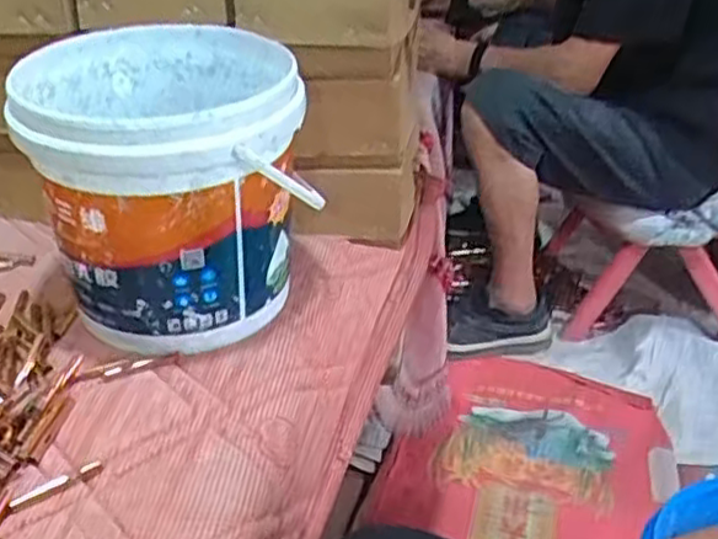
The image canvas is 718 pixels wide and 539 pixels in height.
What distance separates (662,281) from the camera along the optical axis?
1.65 m

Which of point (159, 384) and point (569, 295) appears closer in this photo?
point (159, 384)

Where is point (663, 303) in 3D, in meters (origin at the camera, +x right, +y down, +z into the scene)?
(0.656, 0.073, 1.740)

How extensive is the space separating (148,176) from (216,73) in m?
0.19

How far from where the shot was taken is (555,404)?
1328 mm

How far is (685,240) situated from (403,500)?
671mm

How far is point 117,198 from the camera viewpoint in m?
0.53

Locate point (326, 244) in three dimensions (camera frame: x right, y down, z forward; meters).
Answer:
(-0.031, -0.024, 0.771)

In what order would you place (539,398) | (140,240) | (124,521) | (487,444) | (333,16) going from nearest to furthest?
(124,521), (140,240), (333,16), (487,444), (539,398)

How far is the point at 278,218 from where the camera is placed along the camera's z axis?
2.019 ft

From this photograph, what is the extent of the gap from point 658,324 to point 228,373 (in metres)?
1.13

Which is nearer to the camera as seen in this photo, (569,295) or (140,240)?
(140,240)

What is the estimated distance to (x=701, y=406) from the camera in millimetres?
1339

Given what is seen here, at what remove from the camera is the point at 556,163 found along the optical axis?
1233 millimetres

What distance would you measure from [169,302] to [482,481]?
721mm

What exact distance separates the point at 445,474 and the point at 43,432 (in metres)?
0.74

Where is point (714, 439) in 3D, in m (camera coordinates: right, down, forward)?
(0.568, 0.272, 1.284)

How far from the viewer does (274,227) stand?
0.61 m

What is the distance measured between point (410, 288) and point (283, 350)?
7.59 inches

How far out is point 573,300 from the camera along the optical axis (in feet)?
5.25

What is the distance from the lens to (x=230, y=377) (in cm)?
59.4

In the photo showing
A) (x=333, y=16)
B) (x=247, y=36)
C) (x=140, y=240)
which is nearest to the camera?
(x=140, y=240)

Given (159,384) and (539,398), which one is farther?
(539,398)
